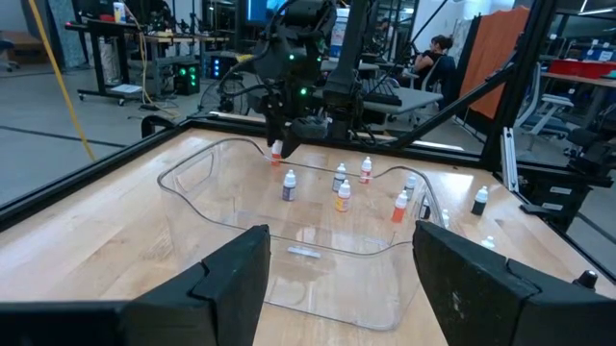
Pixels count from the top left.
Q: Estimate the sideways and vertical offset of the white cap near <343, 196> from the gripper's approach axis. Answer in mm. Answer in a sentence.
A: It's 40 mm to the right and 143 mm down.
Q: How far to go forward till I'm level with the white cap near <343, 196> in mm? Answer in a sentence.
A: It's 358 mm.
